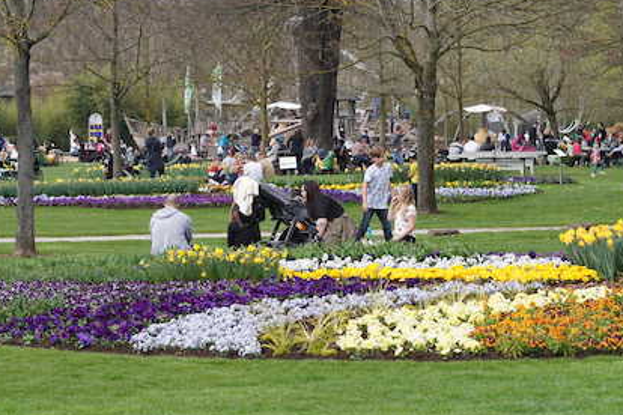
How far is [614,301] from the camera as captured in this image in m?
12.5

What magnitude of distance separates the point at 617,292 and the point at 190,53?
34.5 meters

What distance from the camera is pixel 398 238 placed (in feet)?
62.3

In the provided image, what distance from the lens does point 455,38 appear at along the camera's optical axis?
25393mm

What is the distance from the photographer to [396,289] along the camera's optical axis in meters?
14.1

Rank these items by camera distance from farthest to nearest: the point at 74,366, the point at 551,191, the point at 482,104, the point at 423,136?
the point at 482,104 → the point at 551,191 → the point at 423,136 → the point at 74,366

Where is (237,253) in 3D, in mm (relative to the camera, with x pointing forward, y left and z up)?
(15521, 773, -477)

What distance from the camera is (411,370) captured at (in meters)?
10.5

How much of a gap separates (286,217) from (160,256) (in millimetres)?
3395

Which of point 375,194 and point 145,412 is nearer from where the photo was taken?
point 145,412

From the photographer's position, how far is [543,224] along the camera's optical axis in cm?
2415

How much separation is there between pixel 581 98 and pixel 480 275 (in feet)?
166

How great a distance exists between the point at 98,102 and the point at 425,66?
38.6 m

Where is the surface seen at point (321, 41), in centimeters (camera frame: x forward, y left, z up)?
(3605, -24, 399)

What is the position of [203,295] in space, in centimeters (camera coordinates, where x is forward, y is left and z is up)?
(1370, 99, -81)

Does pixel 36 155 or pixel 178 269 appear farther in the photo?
pixel 36 155

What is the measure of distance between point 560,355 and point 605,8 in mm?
32093

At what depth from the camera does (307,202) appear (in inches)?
738

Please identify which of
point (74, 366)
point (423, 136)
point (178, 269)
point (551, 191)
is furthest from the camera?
point (551, 191)

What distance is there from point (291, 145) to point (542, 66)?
926 inches

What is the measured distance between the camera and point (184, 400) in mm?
9461

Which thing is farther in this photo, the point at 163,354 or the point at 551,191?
the point at 551,191

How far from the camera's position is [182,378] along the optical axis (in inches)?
412
